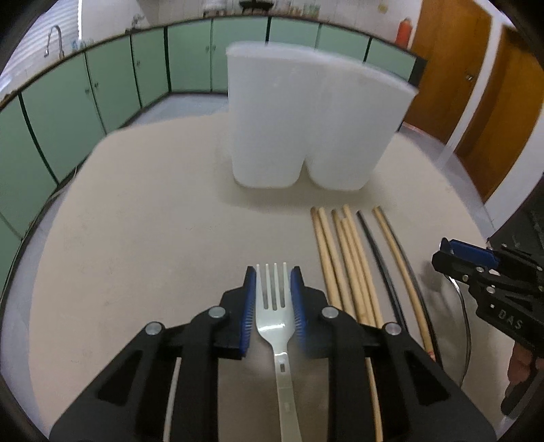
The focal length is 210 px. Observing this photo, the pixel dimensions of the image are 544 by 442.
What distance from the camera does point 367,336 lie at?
2.64 inches

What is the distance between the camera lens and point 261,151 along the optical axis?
164 millimetres

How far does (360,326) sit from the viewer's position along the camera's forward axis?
0.069m

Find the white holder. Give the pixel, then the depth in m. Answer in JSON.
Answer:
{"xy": [306, 116], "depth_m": 0.140}

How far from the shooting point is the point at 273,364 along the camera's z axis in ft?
0.361

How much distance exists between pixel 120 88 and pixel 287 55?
5.444 ft

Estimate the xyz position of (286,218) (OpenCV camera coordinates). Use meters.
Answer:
(0.011, -0.004, 0.180)

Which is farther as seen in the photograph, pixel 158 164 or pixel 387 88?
pixel 158 164

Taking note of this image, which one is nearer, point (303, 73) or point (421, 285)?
point (303, 73)

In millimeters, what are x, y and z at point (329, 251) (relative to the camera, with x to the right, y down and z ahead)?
(46, 23, 167)

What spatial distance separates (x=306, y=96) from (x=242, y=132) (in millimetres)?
56

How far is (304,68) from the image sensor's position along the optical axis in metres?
0.105

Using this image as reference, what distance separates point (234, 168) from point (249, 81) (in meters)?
0.091

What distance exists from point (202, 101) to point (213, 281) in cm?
183.1

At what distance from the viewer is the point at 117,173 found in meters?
0.196

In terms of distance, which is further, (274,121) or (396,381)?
(274,121)

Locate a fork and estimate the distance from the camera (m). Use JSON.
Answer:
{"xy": [274, 306], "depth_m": 0.129}

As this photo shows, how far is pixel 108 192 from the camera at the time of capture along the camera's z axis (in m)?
0.178

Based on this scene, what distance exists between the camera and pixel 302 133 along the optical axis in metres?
0.156
